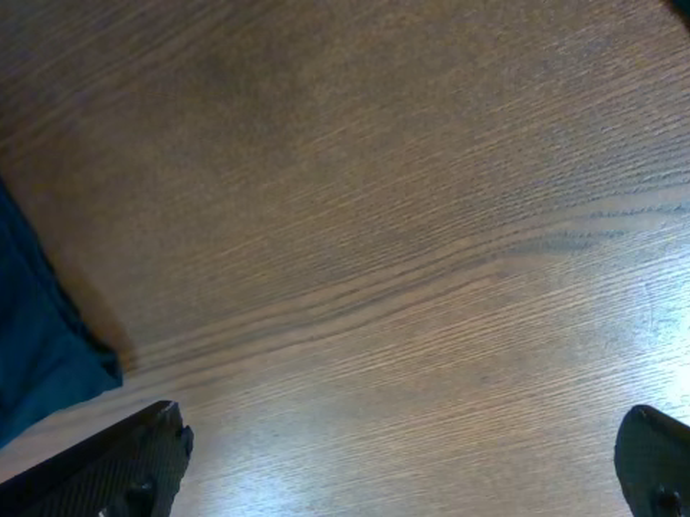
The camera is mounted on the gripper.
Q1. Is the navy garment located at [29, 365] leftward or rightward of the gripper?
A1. left

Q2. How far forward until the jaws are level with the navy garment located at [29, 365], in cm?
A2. 17.8 cm

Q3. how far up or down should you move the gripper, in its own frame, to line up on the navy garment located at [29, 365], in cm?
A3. down by 12.4 cm

